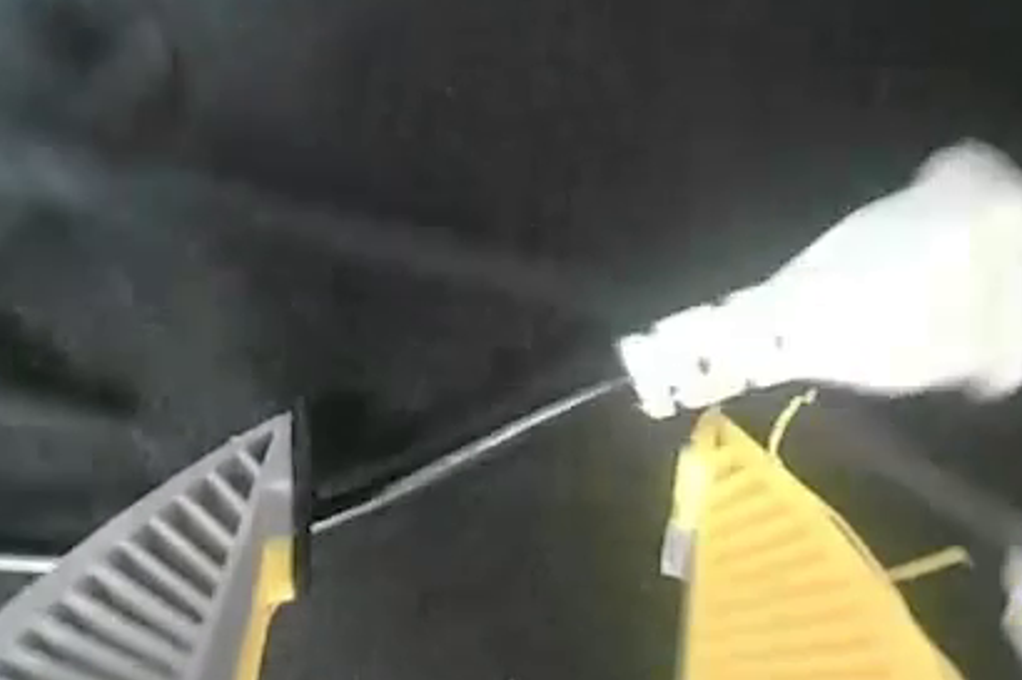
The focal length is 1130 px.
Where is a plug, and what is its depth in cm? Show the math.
Pixel: (918, 295)
Edges: (859, 210), (963, 386)
Size in pixels = sqrt((963 - 859)^2 + (386 - 210)^2) = 204 px
Physical size ≈ 2.2 cm
Distance from the camera = focal length * physical size / size in pixels = 1130 * 2.2 / 204 = 12.2 cm
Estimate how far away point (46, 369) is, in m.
0.122
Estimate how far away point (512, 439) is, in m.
0.127
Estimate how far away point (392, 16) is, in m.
0.107
